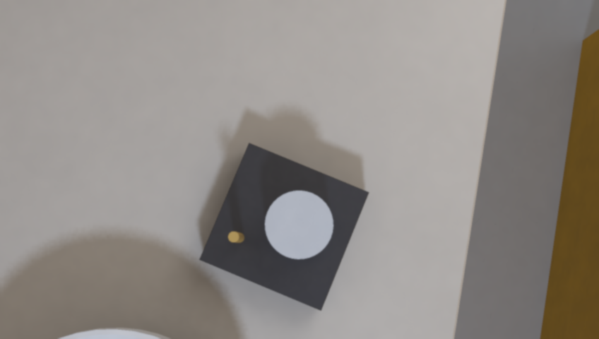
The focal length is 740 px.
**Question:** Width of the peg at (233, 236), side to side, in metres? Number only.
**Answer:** 0.008

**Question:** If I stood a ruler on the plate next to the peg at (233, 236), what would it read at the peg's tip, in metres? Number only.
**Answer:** 0.058

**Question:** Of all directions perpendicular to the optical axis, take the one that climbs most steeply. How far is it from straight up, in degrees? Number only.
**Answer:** 84

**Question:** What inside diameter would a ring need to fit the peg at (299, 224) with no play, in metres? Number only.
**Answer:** 0.053

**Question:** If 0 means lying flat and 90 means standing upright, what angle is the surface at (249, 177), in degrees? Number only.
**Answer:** 0

